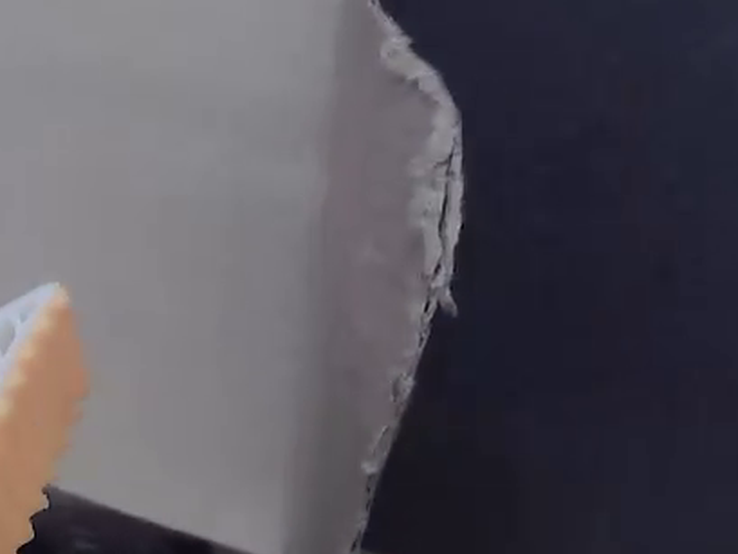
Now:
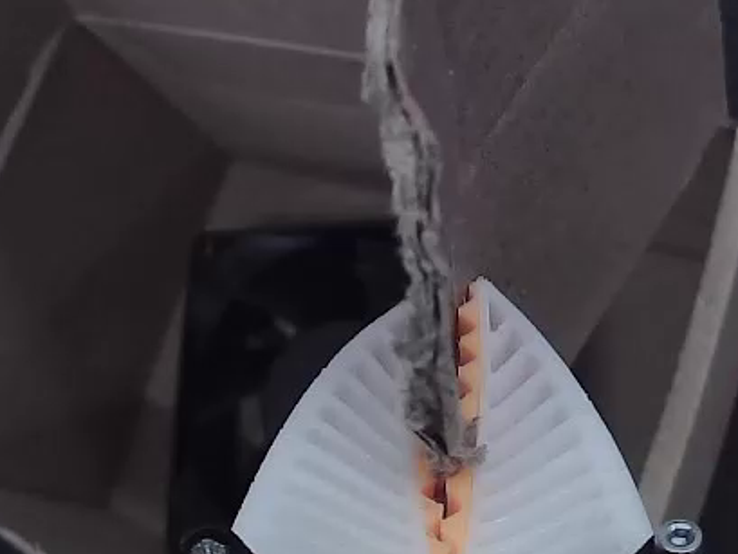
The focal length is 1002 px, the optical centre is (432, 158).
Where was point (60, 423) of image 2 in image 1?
out of view
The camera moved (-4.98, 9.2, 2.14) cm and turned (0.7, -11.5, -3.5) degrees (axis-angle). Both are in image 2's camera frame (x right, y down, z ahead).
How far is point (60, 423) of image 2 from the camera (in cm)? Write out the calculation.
Match in image 1: out of view, so can't triangulate
Depth by eye ≈ 25.3 cm
